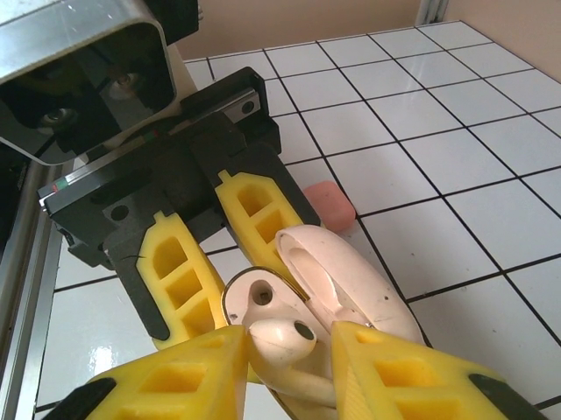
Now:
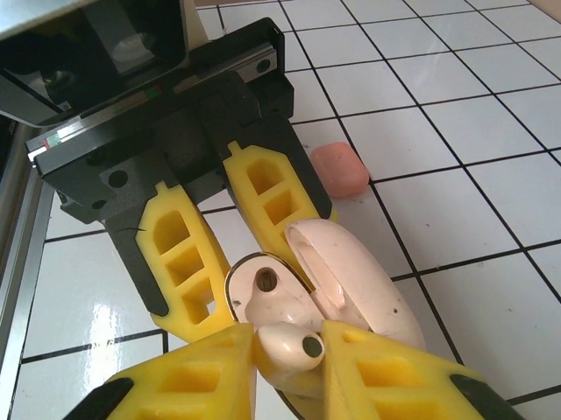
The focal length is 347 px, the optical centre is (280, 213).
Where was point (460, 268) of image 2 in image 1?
[445, 293]
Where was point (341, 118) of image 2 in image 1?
[327, 157]
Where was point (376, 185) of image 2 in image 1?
[363, 219]
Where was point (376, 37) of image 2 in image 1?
[355, 79]
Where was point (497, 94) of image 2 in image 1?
[469, 127]
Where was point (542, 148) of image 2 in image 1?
[513, 175]
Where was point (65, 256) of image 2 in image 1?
[74, 304]
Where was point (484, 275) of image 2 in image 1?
[468, 299]
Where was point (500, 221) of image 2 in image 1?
[480, 247]
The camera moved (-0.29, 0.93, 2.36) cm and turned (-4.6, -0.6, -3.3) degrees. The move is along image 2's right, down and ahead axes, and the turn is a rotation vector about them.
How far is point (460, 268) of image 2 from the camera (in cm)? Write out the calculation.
Same point in image 1: (445, 293)
Lens distortion: small
With the camera's turn undone = (445, 293) rotated by (4.6, 0.6, 3.3) degrees = (443, 274)
Parallax in x = 443 - 460 = -17 px
Pixels from centre = 443 - 280 = 163 px
Depth = (focal length * move right - pixels from centre * move ahead) / parallax = (347 * (-0.29) - 163 * 2.36) / (-17) = (-100.63 - 384.68) / (-17) = -485.31 / (-17) = 28.5 cm
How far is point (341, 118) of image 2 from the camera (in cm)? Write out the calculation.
Same point in image 1: (327, 157)
Lens distortion: small
With the camera's turn undone = (327, 157) rotated by (4.6, 0.6, 3.3) degrees = (336, 131)
Parallax in y = 131 - 118 = 13 px
Pixels from centre = 131 - 213 = -82 px
Depth = (focal length * move down - pixels from centre * move ahead) / parallax = (347 * 0.93 - (-82) * 2.36) / 13 = (322.71 - (-193.52)) / 13 = 516.23 / 13 = 39.7 cm
